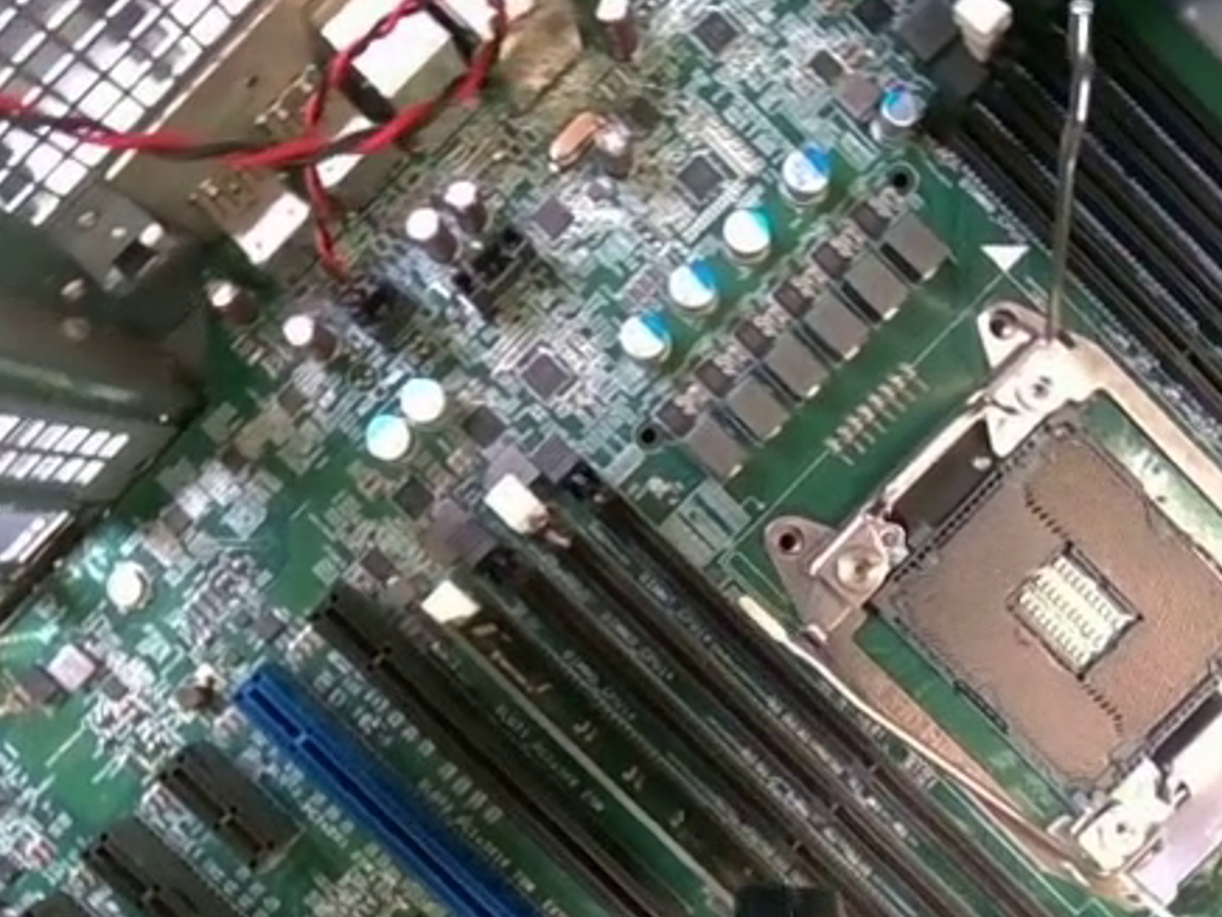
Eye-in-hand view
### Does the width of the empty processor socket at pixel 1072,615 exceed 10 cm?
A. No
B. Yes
A

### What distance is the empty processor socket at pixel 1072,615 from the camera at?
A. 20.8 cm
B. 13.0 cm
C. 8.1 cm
A

